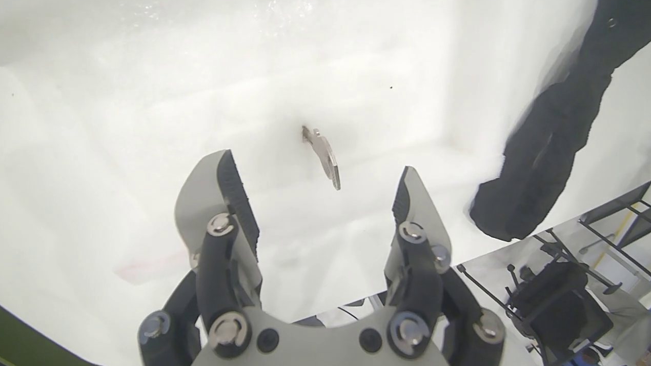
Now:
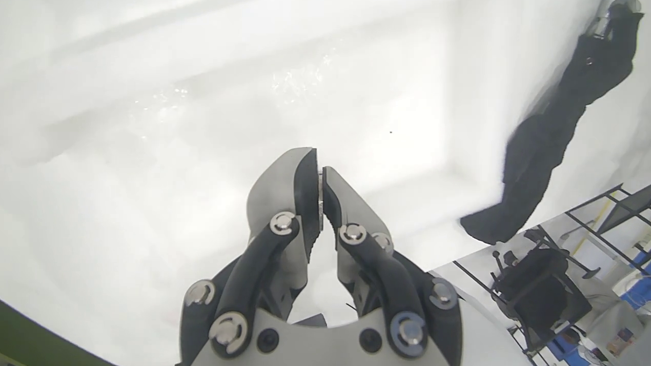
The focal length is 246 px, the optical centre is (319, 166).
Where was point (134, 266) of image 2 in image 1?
[91, 245]
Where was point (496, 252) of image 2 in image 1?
[511, 266]
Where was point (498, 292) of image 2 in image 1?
[513, 309]
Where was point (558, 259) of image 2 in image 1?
[578, 273]
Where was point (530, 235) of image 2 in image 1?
[548, 248]
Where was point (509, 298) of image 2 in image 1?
[525, 314]
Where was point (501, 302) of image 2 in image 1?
[517, 318]
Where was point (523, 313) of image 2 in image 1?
[539, 331]
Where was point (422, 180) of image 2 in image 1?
[423, 160]
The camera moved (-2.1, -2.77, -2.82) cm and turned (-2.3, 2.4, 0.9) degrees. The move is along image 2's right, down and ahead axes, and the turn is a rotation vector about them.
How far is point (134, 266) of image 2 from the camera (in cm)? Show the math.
In image 1: (91, 245)
Lens distortion: too large to triangulate
Estimated depth ≈ 19.1 cm
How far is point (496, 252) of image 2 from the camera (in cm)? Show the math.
In image 1: (511, 266)
Lens distortion: too large to triangulate
Estimated depth ≈ 210.7 cm
